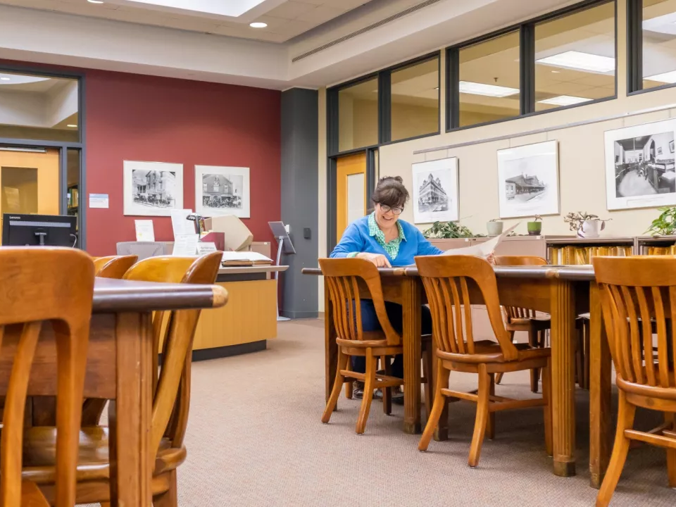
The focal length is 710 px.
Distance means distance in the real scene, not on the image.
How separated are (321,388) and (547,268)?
2201 millimetres

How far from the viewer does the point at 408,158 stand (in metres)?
8.59

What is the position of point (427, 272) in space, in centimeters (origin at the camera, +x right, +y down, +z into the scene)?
(40, 9, 313)

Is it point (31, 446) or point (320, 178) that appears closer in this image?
point (31, 446)

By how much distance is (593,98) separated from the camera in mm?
6543

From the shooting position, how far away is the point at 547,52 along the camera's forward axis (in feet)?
23.2

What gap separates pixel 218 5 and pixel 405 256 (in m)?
4.74

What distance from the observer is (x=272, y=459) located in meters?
3.07

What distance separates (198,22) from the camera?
8221mm

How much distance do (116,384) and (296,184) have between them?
8.72 metres

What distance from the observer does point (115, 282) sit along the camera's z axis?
4.69 ft

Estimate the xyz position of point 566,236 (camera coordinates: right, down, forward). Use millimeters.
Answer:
(2077, -157, 6482)

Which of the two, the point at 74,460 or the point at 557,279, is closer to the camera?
the point at 74,460

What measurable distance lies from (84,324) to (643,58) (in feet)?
20.4

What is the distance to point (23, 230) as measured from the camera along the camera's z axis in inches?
199

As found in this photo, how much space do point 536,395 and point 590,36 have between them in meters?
3.86

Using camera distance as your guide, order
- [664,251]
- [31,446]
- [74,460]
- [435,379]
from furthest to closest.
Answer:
[664,251] → [435,379] → [31,446] → [74,460]

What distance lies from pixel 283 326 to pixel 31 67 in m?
4.31

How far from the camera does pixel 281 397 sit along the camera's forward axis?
4.40m

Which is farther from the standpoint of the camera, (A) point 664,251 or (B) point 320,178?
(B) point 320,178

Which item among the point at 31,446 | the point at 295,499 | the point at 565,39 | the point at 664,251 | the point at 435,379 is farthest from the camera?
the point at 565,39

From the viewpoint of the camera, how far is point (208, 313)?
5.96 m

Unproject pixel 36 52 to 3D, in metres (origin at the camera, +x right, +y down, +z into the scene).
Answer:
(-3.40, -2.26, 7.88)
